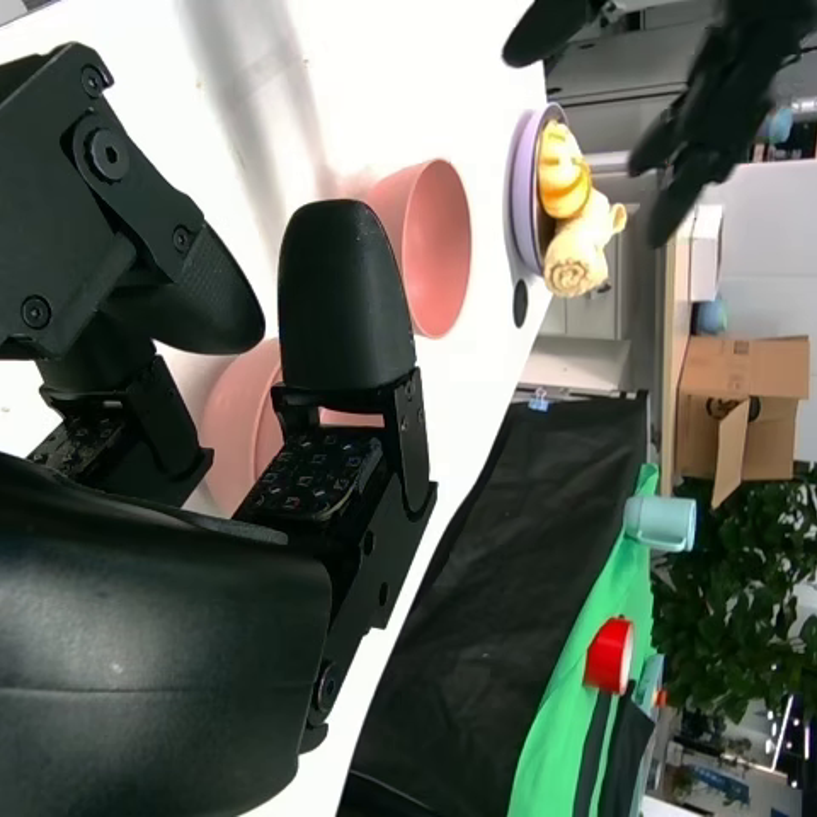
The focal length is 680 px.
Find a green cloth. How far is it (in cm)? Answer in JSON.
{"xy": [547, 778], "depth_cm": 77.5}
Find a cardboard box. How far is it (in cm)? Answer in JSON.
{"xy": [742, 387], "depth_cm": 177.2}
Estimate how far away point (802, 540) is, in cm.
339.9
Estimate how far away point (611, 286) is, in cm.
172.1
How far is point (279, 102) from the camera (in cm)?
37.0
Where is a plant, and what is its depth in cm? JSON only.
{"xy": [724, 596], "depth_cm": 338.0}
